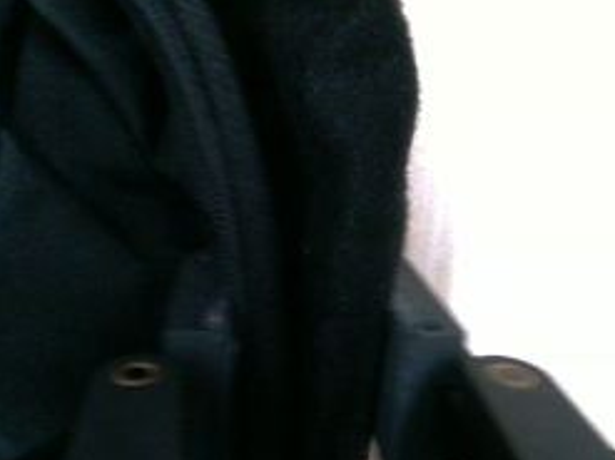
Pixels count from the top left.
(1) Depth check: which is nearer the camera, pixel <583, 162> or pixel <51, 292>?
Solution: pixel <51, 292>
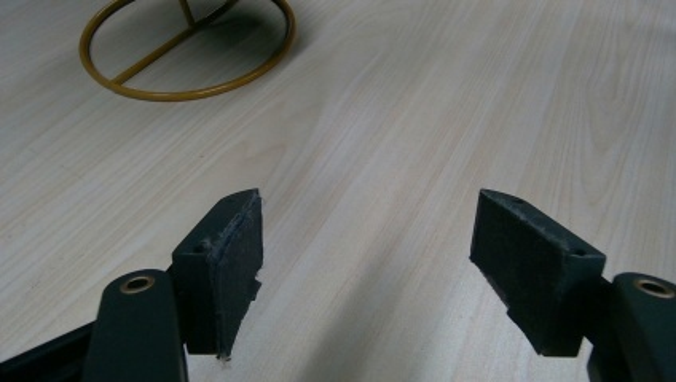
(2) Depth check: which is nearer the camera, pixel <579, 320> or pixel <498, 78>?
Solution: pixel <579, 320>
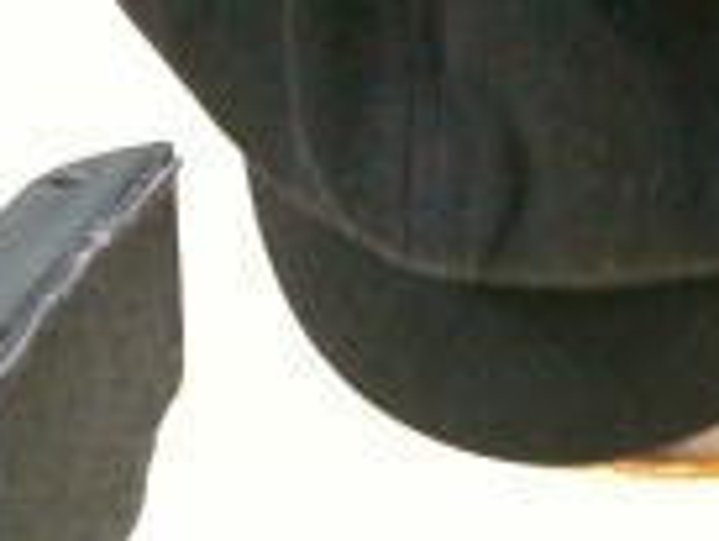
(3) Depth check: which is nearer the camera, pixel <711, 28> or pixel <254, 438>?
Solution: pixel <711, 28>
